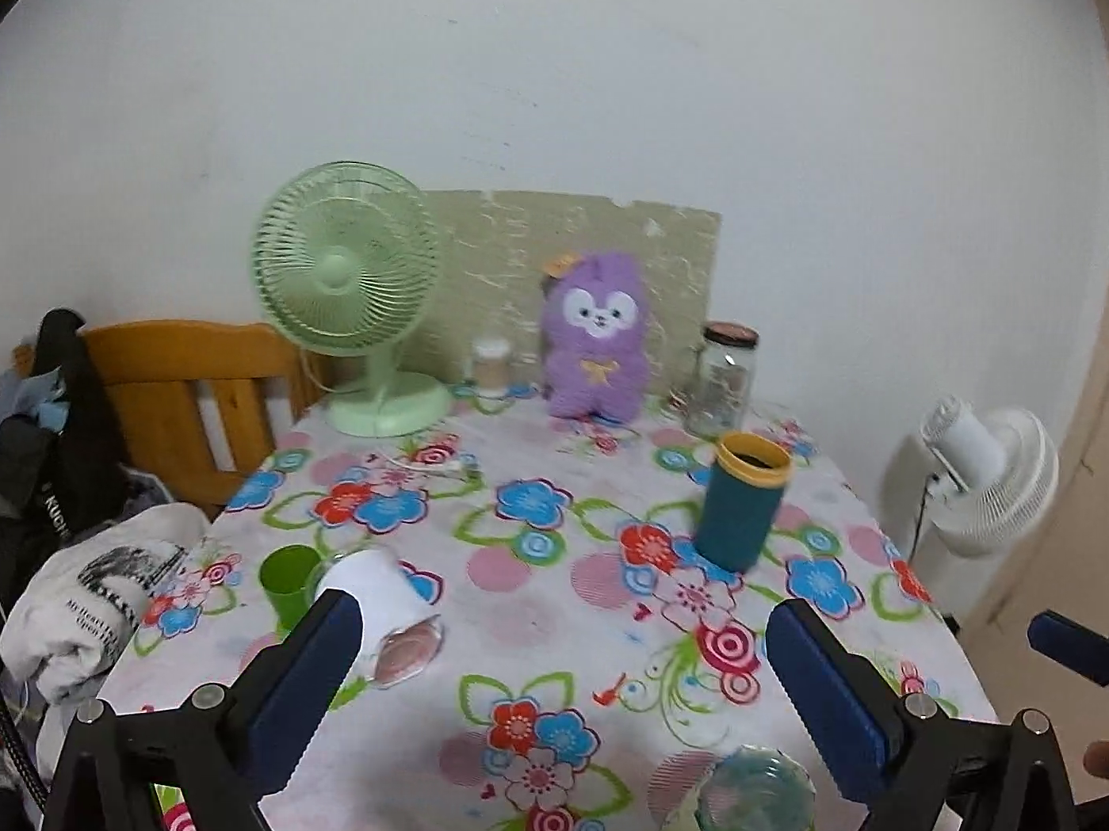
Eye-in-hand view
Operator: Putting the purple plush toy and the green desk fan in a lunchbox without changing their sideways order in the image, on which side does the green desk fan end up: left or right?
Options: left | right
Robot: left
Operator: Dragging both straight at the camera, does the purple plush toy reach it after the green cup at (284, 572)?
Options: yes | no
Robot: yes
Operator: Imagine wiping the image blank with a sideways stroke beginning at the right border. Does the green cup vanish ahead of the centre point?
Options: no | yes
Robot: no
Operator: Suppose someone pokes the green desk fan so it slides right in the picture; does it go toward the centre or away from the centre of the frame?
Options: toward the centre | away from the centre
Robot: toward the centre
Operator: From the camera's view, does putting your hand on the left side of the green cup and pushing move the green cup toward the purple plush toy?
Options: yes | no
Robot: yes
Operator: First claim: the green cup is not nearer the camera than the purple plush toy. Second claim: the purple plush toy is not nearer the camera than the green cup. Which is mistaken, the first claim or the second claim?
Options: the first claim | the second claim
Robot: the first claim
